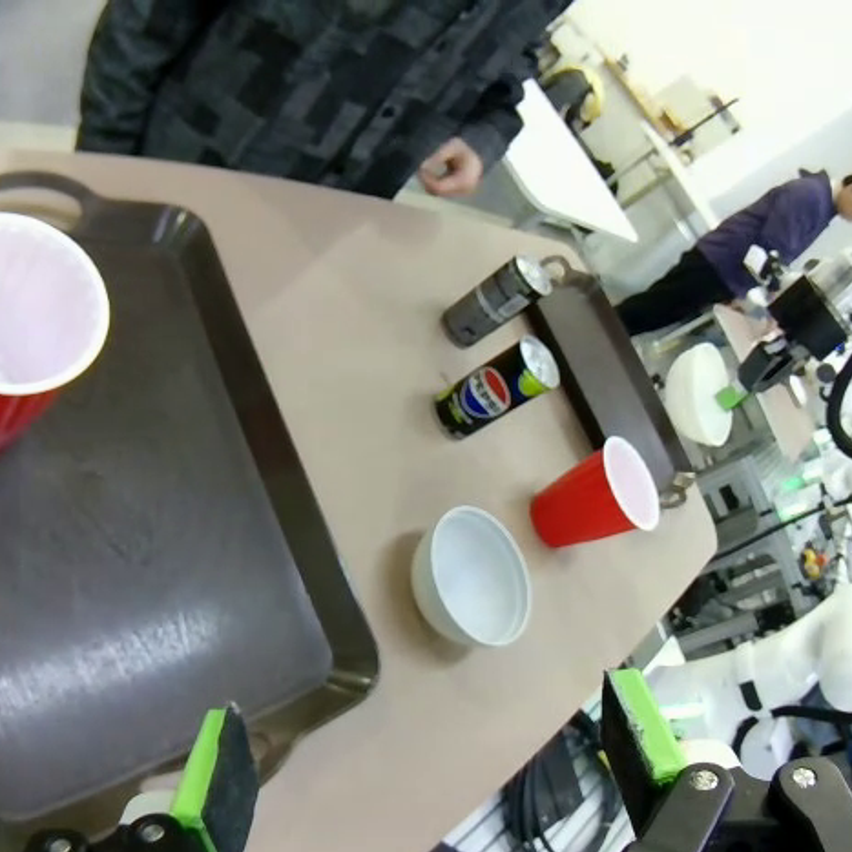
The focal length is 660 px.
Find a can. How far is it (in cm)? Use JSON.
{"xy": [519, 281], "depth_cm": 68.6}
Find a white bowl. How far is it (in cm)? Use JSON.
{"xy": [471, 579], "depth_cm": 59.5}
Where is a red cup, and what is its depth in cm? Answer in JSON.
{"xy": [608, 497], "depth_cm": 63.4}
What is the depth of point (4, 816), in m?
0.257
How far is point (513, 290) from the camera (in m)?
0.691
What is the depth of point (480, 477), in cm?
72.7
